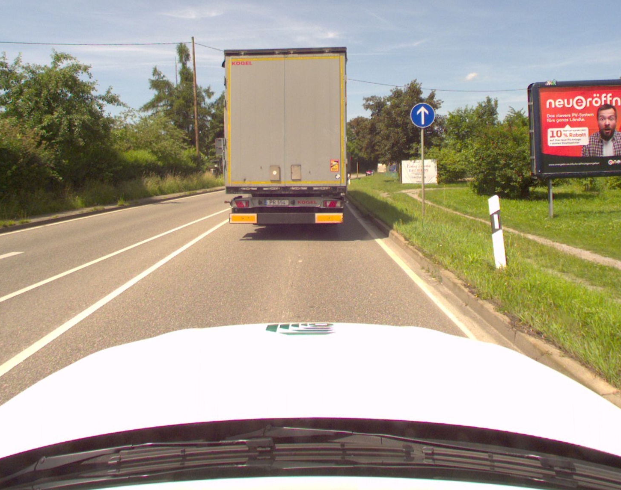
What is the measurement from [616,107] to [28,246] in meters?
15.8

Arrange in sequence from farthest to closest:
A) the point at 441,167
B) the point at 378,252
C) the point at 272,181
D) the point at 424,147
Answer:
the point at 424,147 > the point at 441,167 > the point at 272,181 > the point at 378,252

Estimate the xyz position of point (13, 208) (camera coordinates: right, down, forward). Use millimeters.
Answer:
(-9028, -1110, 12208)

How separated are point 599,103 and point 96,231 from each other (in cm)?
1451

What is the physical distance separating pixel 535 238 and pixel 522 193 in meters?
10.6

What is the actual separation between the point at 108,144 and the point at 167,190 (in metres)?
5.57

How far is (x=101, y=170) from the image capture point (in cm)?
1804

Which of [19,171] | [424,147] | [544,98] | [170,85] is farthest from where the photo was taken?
[170,85]

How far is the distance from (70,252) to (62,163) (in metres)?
9.44

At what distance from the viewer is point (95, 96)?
58.1 ft

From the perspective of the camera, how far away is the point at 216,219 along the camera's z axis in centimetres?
1250

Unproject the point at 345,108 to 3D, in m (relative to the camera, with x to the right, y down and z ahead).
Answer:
(0.69, -2.78, 8.23)

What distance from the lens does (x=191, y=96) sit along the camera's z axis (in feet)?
126

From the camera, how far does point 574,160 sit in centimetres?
1239

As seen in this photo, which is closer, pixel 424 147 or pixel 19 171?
pixel 19 171

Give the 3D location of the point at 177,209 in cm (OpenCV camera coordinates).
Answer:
(-510, -137, 1560)

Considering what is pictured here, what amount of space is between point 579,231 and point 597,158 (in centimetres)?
348

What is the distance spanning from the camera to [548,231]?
1086 cm

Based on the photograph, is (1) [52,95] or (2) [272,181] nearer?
(2) [272,181]

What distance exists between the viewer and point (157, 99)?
3625 cm

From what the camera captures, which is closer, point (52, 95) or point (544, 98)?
point (544, 98)

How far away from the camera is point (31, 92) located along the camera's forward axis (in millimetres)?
14453

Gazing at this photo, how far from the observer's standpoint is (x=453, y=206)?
1719 centimetres
